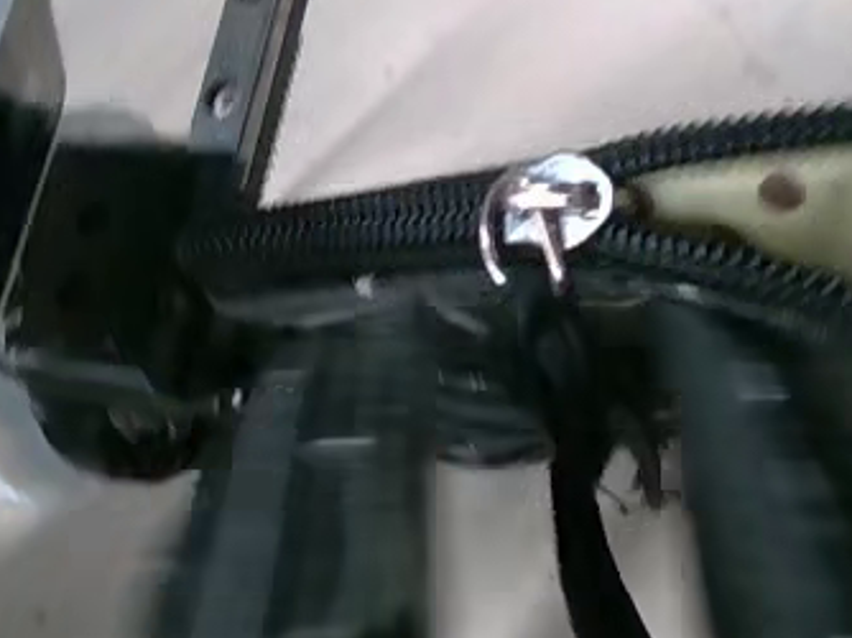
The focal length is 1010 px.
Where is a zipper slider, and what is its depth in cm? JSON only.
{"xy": [552, 205], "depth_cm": 9.3}
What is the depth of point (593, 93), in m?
0.272
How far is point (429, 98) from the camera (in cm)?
30.6
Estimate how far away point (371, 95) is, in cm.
32.1
